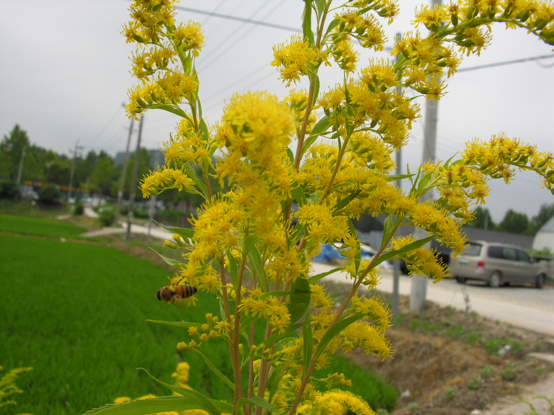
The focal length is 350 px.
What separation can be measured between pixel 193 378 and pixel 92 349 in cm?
163

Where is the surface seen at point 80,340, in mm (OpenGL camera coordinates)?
(-2865, -1943, -5070)

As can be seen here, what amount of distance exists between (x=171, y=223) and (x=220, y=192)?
42.4 meters

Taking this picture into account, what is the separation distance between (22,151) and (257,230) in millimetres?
59367

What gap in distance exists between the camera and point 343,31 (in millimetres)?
1086

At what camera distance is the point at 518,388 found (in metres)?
4.61

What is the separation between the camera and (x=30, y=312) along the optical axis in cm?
624

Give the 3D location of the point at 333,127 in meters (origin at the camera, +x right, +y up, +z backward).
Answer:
(0.16, 0.23, -1.00)

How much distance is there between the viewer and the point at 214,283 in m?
0.85

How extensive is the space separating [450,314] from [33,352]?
24.1 feet

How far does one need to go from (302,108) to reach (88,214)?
178ft

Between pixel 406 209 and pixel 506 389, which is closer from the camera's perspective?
pixel 406 209

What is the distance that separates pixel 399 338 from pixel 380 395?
203cm

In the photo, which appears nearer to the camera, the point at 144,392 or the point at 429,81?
the point at 429,81

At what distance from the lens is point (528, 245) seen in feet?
110

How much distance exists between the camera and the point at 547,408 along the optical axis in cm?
398

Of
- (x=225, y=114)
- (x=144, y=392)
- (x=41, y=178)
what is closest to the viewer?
(x=225, y=114)

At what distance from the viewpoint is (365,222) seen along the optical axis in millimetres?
28406

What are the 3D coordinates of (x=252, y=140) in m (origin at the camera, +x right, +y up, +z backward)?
(-0.05, 0.13, -0.69)

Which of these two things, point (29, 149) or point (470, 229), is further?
point (29, 149)

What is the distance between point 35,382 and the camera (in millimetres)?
3576

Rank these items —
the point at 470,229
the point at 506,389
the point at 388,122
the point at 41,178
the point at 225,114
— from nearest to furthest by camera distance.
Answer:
1. the point at 225,114
2. the point at 388,122
3. the point at 506,389
4. the point at 470,229
5. the point at 41,178

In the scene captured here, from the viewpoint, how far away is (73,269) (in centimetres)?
1170
